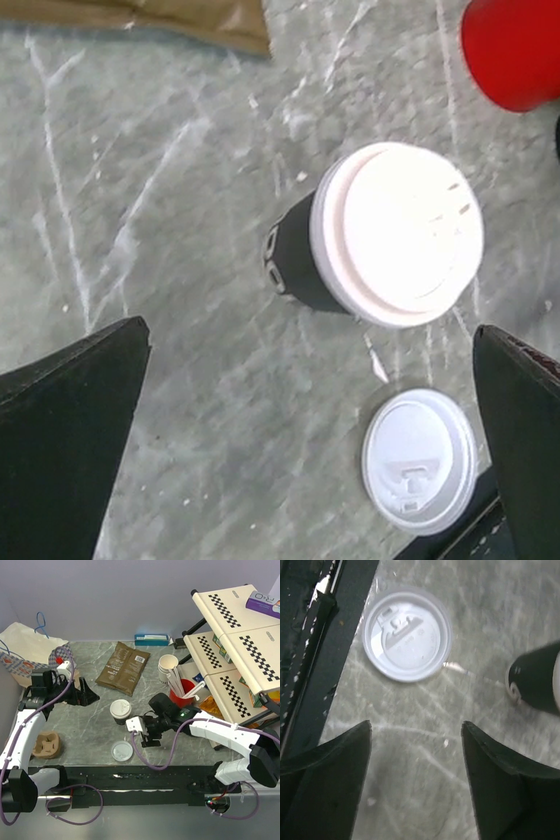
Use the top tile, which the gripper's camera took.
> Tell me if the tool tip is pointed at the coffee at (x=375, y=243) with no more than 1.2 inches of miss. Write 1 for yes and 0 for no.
0
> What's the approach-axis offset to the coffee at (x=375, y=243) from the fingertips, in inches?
The coffee at (x=375, y=243) is 3.6 inches ahead.
